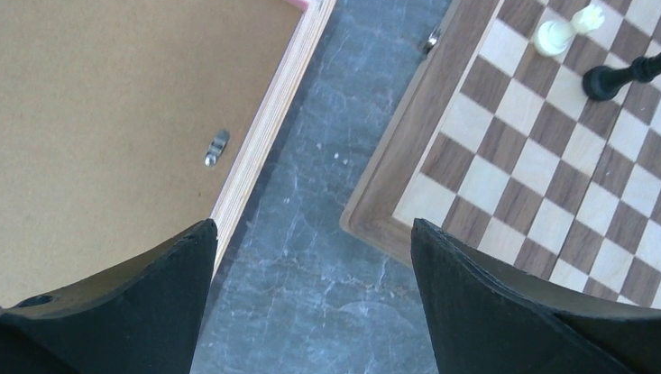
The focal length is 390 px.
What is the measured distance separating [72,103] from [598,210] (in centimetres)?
35.3

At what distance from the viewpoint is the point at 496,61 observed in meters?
0.267

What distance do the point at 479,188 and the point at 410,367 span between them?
0.431 ft

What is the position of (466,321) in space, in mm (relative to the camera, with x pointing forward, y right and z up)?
(97, 33, -33)

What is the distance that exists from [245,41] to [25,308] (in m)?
0.218

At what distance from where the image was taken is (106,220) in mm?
224

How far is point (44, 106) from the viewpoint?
0.215 m

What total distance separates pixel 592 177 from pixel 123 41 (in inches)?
12.91

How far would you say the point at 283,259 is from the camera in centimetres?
25.2

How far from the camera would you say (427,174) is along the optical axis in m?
0.252

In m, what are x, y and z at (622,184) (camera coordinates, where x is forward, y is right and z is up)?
(0.289, 0.212, 0.002)

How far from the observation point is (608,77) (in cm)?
27.3

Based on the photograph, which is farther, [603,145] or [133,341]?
[603,145]

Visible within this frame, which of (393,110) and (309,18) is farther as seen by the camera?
(393,110)

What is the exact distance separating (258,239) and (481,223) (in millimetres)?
147

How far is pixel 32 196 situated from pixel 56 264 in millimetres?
40

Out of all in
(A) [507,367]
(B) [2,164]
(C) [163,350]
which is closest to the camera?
(A) [507,367]

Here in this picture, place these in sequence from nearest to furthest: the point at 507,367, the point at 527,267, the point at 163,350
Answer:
the point at 507,367
the point at 163,350
the point at 527,267

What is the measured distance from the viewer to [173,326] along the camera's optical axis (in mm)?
104

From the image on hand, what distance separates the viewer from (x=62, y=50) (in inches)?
8.67

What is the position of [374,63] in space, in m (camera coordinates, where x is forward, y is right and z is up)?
(0.272, 0.031, 0.086)

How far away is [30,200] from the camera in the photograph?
0.211m
